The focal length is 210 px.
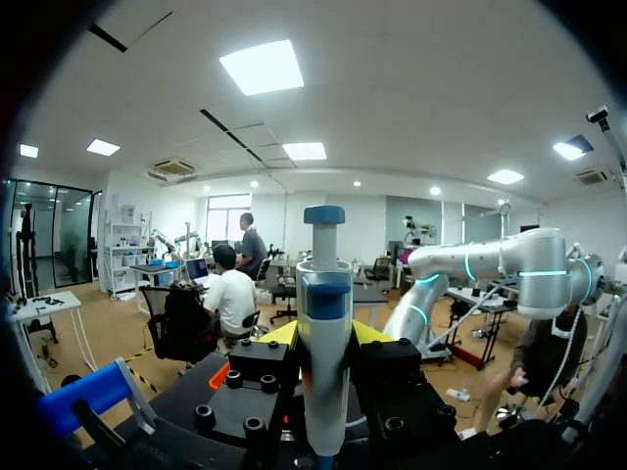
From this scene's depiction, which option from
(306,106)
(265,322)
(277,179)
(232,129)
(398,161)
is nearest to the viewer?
(306,106)

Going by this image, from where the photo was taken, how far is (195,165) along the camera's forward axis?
10.923 ft

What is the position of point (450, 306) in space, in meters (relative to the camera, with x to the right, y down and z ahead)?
(2.686, 1.317, 3.676)

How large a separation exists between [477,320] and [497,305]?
6.352 feet

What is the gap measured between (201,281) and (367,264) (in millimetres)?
3936

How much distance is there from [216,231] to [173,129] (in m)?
4.00

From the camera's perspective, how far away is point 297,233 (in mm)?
5315

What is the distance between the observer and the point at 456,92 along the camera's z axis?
1213 millimetres

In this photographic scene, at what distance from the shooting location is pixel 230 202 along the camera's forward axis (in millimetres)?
5517

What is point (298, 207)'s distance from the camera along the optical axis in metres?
5.33

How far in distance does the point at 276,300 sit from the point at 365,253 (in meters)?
2.59

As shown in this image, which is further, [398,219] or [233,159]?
[398,219]

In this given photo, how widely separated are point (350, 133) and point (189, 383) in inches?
112.48

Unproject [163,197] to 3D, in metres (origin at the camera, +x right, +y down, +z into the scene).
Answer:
(-4.131, -1.230, 4.102)

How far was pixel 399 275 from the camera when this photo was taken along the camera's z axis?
4.72 meters

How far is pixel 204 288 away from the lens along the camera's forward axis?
5.844 ft

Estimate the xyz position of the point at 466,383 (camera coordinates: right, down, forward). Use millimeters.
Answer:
(1357, 1311, 1277)

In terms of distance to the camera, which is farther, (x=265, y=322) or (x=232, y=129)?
(x=265, y=322)

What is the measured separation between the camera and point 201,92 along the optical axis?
4.405 feet

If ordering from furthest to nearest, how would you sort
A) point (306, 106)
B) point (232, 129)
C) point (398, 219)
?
point (398, 219) > point (232, 129) > point (306, 106)

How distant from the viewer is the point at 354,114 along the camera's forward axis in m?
1.96

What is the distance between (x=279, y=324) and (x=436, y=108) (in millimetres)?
3367

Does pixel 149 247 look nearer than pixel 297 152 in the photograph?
Yes
